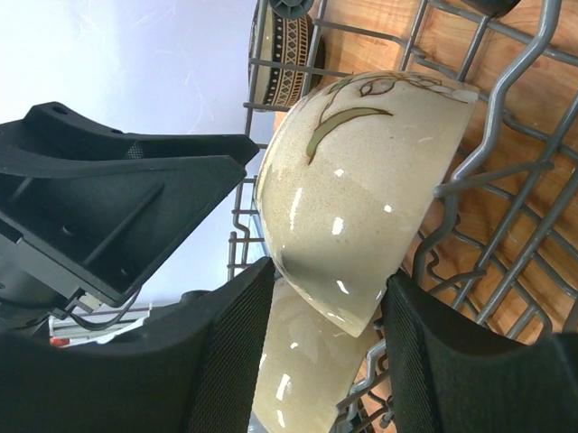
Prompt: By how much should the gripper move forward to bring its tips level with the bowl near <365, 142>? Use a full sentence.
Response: In the pointing direction, the distance still to close between the jaws and the bowl near <365, 142> is 1.6 centimeters.

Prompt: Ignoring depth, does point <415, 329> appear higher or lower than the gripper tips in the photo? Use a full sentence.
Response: In the photo, point <415, 329> appears lower than the gripper tips.

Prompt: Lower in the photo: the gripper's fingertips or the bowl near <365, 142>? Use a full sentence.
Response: The gripper's fingertips are lower in the photo.

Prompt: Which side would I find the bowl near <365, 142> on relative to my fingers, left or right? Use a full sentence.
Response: With the gripper as reference, the bowl near <365, 142> sits to the right.

